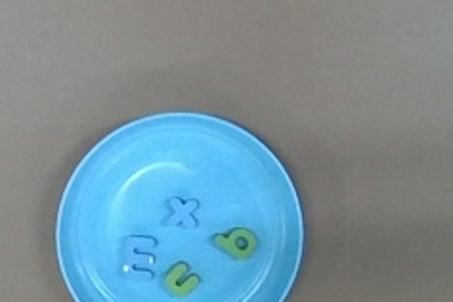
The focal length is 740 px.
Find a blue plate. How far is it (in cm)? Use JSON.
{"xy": [178, 216], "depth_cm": 62.0}
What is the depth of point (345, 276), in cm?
62.9
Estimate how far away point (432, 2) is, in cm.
62.3
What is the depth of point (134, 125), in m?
0.593
